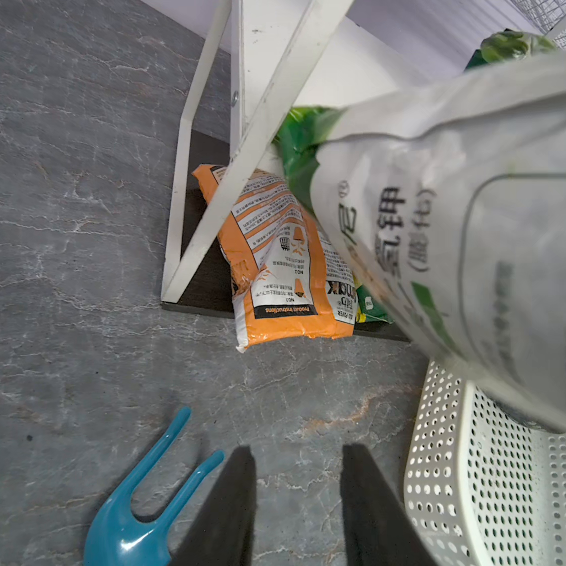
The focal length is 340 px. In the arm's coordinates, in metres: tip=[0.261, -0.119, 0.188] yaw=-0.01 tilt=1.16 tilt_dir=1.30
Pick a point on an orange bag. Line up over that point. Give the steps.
Orange bag: at (292, 276)
Spot straight below the gripper: (154, 500)
Offset right in the picture ≈ 0.057 m
Offset up in the picture ≈ 0.139 m
Picture right, in the arm's axes = (cos(yaw), sin(yaw)) = (cos(-0.01), sin(-0.01)) = (1.000, -0.010)
Picture up, in the arm's axes = (-sin(yaw), cos(yaw)) = (0.010, 1.000)
Move = offset right · picture right + offset up · picture up = 0.057 · (1.000, -0.010) + 0.139 · (0.010, 1.000) = (0.058, 0.138) m
Target = tip + move = (0.261, -0.119) + (0.058, 0.138) = (0.319, 0.019) m
Length of the move = √(0.058² + 0.138²) = 0.150 m
Lined up to begin with (within 0.02 m)? 0.150 ≥ 0.02, so no
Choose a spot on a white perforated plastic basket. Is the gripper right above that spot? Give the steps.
White perforated plastic basket: at (520, 499)
Spot straight below the gripper: (154, 500)
Offset right in the picture ≈ 0.392 m
Offset up in the picture ≈ 0.010 m
Picture right, in the arm's axes = (cos(yaw), sin(yaw)) = (cos(-0.01), sin(-0.01)) = (1.000, -0.010)
Picture up, in the arm's axes = (-sin(yaw), cos(yaw)) = (0.010, 1.000)
Move = offset right · picture right + offset up · picture up = 0.392 · (1.000, -0.010) + 0.010 · (0.010, 1.000) = (0.392, 0.006) m
Target = tip + move = (0.261, -0.119) + (0.392, 0.006) = (0.653, -0.113) m
Length of the move = √(0.392² + 0.006²) = 0.392 m
Lined up (within 0.02 m)? 0.392 ≥ 0.02, so no
